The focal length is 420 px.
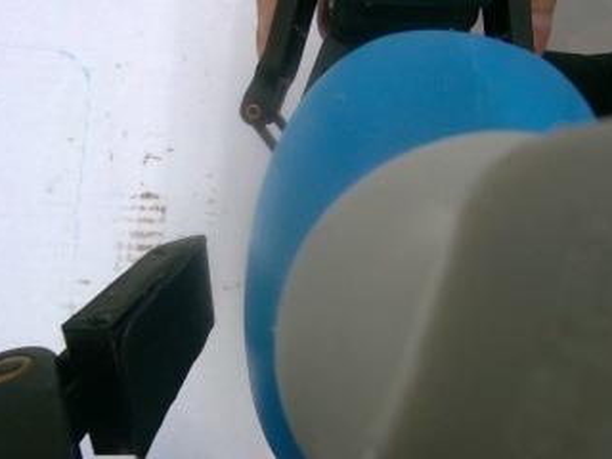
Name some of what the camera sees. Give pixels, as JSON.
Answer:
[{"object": "cap", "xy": [521, 306]}]

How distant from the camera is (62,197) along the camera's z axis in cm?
37.9

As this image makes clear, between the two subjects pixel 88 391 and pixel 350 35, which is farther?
pixel 350 35

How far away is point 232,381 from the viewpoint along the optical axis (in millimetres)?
372

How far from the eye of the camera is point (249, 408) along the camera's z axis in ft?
1.221

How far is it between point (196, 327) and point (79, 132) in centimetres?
33.6

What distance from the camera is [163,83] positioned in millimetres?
371

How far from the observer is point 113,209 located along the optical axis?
376mm

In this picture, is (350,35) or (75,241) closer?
(350,35)

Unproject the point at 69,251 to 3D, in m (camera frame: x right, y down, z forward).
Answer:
(-0.208, 0.019, 0.380)

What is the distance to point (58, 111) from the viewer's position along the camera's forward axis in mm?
378

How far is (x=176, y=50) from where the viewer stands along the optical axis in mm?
369

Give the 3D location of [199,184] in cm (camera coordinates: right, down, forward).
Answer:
(-9.2, -3.9, 37.0)

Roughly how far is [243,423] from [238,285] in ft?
0.404

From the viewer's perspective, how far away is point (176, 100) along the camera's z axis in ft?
1.215

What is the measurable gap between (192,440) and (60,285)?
7.12 inches

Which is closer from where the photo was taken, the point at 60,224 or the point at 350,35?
the point at 350,35

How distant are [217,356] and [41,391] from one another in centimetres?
31.9
